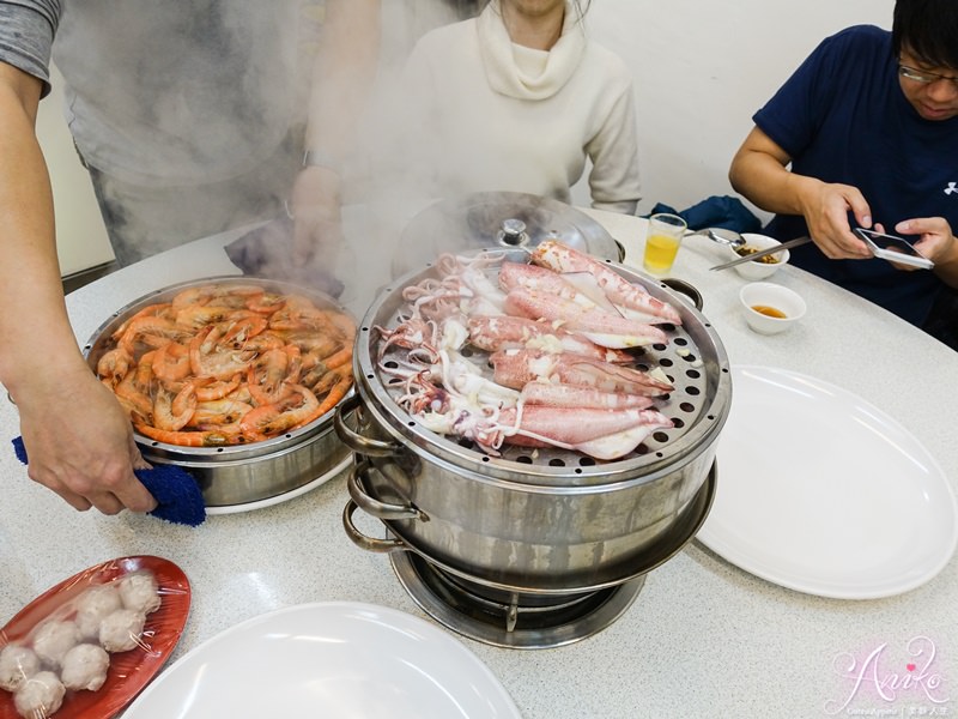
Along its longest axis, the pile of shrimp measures 0.282m.
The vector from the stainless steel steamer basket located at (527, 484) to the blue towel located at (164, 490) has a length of 0.372m.
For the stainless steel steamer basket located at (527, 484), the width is 0.298m.
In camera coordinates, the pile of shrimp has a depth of 0.935m.
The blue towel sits 0.794m from the camera.
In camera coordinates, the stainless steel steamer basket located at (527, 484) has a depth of 0.634m.
